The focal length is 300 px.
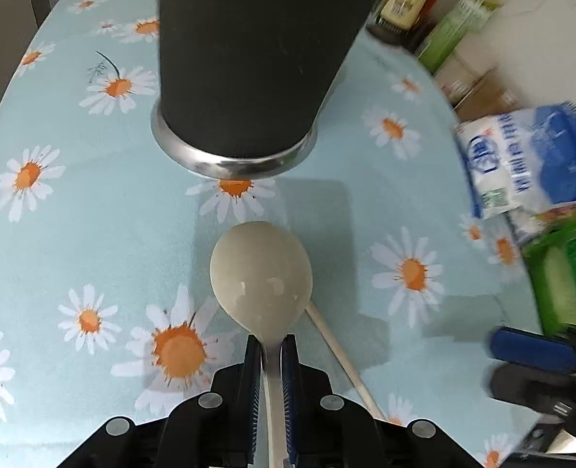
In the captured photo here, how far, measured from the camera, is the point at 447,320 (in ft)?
0.614

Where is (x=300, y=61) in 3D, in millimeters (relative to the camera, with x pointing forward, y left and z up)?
(119, -6, 78)

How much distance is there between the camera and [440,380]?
0.167m

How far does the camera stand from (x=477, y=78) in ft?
0.832

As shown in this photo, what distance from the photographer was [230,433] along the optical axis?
0.066 m

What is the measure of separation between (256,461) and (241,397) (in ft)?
0.273

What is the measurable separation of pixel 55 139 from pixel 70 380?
16.5cm

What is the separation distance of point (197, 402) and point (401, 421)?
0.467 feet

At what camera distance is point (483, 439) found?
15.8 centimetres

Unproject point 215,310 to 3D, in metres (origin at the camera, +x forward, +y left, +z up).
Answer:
(0.149, 0.038, -0.040)

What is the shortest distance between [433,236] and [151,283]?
0.198 metres

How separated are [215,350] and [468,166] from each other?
0.925ft

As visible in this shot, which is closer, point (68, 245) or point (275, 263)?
point (275, 263)

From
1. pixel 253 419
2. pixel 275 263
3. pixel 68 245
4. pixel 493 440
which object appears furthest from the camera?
pixel 493 440

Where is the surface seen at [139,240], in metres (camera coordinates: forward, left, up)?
(0.152, 0.082, -0.002)

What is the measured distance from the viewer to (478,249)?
0.731 feet

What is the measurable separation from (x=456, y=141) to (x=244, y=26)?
0.878ft

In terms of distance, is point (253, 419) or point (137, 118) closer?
point (253, 419)

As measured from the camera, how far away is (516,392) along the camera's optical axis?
8.5cm

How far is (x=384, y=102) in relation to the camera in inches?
10.27

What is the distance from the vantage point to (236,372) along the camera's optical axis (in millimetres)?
91

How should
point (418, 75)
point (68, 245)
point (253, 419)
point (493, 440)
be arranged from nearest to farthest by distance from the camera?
point (253, 419), point (68, 245), point (493, 440), point (418, 75)

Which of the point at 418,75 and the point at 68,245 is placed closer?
the point at 68,245
